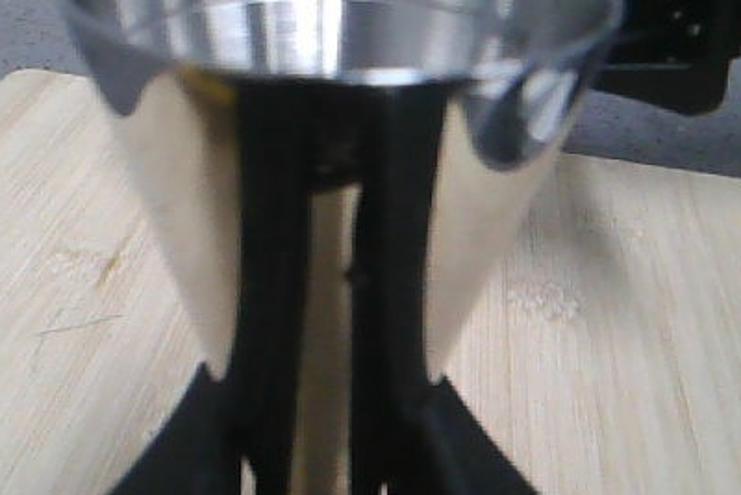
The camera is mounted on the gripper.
How much up or down, in gripper terms, separates the jaws' aim from the jigger at column 332, row 134?
A. down: 2.1in B. up: 2.1in
Answer:
B
